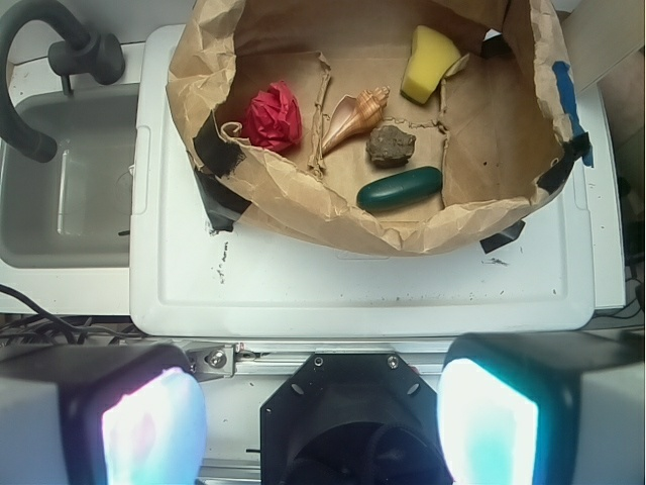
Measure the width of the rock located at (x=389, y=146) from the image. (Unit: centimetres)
Approx. 3.7 centimetres.

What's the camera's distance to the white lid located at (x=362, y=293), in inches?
Approx. 11.1 inches.

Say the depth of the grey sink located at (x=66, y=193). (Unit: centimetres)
Approx. 38.7 centimetres.

